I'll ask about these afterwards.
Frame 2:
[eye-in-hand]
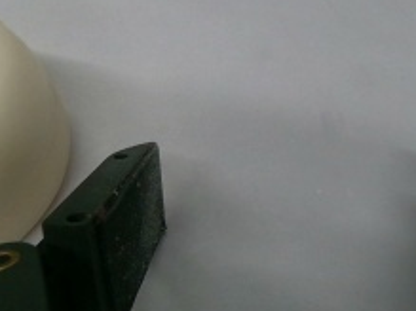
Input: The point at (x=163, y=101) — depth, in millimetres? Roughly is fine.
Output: Its depth is about 126 millimetres.
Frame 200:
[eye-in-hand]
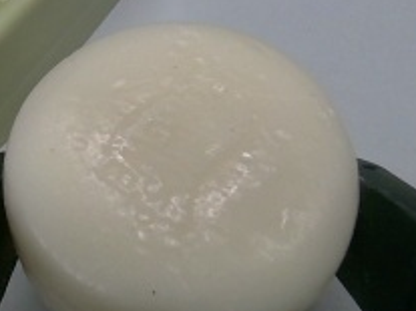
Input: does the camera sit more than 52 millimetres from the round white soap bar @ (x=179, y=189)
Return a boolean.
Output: true
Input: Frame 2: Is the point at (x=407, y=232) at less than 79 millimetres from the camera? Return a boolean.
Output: false
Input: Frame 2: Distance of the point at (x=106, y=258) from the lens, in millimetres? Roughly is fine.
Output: I'd say 65 millimetres.
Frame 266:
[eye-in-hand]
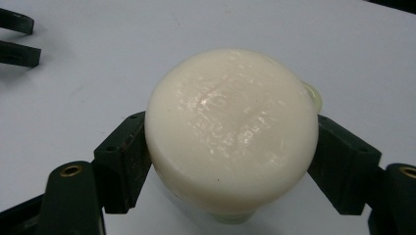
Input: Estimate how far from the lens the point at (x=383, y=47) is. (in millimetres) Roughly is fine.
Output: I'd say 235 millimetres.
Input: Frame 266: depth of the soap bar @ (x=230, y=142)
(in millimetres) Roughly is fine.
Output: That's 70 millimetres.
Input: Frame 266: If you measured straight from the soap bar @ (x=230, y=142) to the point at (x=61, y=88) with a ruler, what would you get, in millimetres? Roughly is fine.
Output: Roughly 239 millimetres.
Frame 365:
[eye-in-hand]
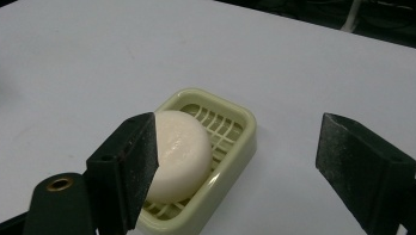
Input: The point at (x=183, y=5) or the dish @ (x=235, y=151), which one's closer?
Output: The dish @ (x=235, y=151) is closer.
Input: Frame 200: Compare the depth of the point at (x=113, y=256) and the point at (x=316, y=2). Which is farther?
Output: Probably the point at (x=316, y=2).
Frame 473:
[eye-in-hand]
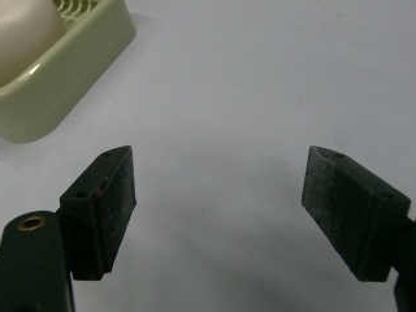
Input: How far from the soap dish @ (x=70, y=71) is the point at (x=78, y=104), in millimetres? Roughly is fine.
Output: 20 millimetres
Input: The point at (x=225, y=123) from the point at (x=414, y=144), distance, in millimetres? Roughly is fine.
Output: 92 millimetres or so.
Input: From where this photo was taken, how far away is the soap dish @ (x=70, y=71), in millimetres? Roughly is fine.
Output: Estimated at 160 millimetres.
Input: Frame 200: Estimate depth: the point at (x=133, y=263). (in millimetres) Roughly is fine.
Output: 63 millimetres or so.
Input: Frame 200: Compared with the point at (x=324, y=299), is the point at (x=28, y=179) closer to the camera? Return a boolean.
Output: true
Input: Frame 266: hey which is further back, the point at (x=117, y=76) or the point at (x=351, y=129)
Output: Looks like the point at (x=117, y=76).
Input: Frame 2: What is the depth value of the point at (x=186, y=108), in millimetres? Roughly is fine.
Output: About 124 millimetres from the camera.
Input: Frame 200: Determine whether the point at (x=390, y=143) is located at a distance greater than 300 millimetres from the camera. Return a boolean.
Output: false
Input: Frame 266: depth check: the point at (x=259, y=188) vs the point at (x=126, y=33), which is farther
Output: The point at (x=126, y=33).
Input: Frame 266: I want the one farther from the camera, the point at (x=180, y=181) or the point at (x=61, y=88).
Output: Looks like the point at (x=61, y=88).
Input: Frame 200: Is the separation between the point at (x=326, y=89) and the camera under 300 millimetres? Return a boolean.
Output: true
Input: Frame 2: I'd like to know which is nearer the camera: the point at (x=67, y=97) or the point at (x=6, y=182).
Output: The point at (x=6, y=182) is in front.
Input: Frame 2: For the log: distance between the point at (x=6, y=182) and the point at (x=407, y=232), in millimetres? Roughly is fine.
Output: My estimate is 92 millimetres.
